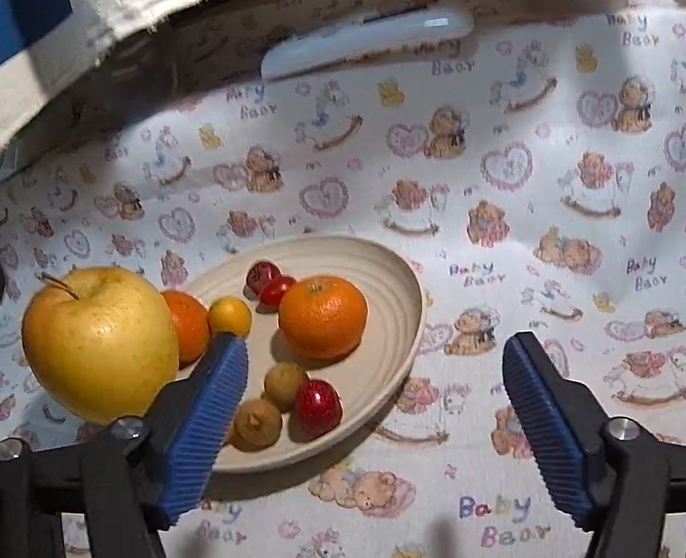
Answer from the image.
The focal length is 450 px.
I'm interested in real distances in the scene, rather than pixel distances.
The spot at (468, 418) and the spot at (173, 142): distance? 0.269 m
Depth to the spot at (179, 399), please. 0.088 m
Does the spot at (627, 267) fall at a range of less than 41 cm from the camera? Yep
